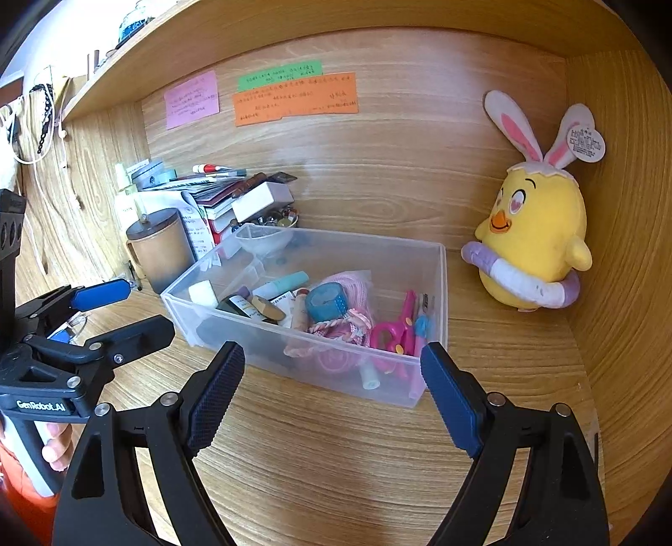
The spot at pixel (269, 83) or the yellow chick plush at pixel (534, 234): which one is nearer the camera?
the yellow chick plush at pixel (534, 234)

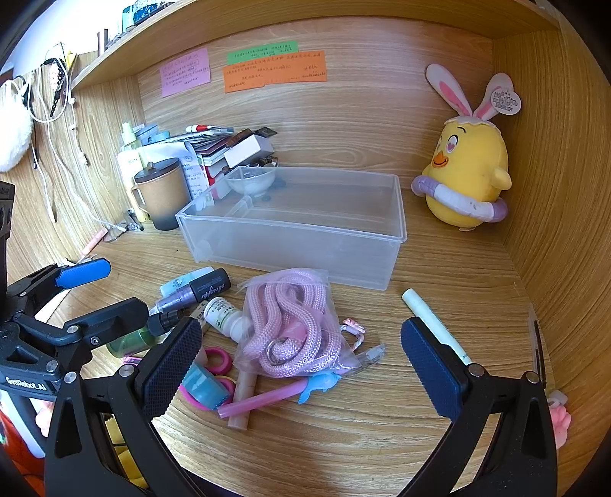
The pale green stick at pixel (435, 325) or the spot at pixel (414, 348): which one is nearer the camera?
the spot at pixel (414, 348)

